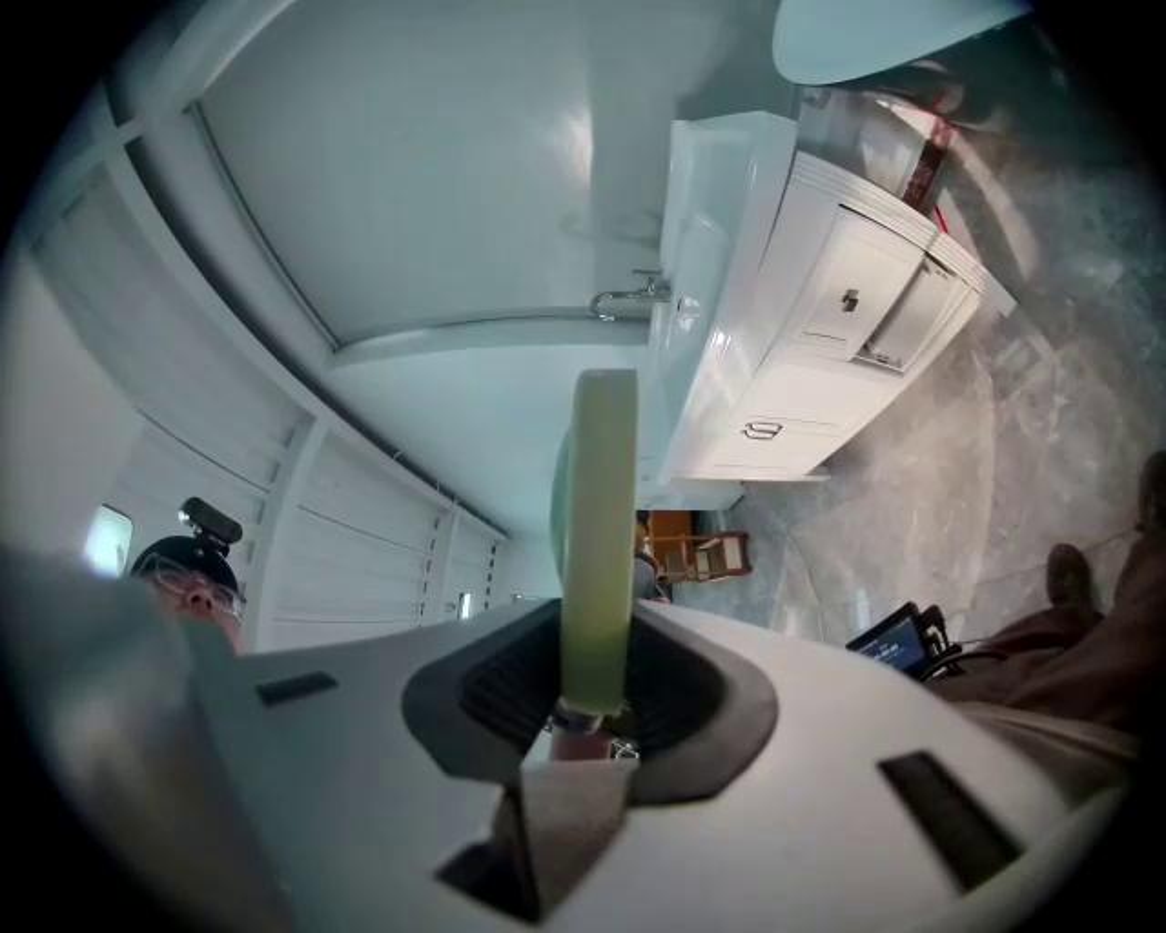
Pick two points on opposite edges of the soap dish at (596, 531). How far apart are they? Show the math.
Actual span ≈ 2.6 cm
Edge pixels: (560, 541), (633, 543)
Apparent span = sqrt((633 - 560)^2 + (543 - 541)^2) = 73 px
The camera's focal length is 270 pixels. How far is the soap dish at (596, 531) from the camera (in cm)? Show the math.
Distance = focal length * actual span / apparent span = 270 * 2.6 / 73 = 9.6 cm
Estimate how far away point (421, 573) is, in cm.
257.6
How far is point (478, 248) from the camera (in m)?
0.845
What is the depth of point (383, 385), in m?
1.313
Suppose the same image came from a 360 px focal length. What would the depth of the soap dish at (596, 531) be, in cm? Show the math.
Distance = focal length * actual span / apparent span = 360 * 2.6 / 73 = 12.8 cm
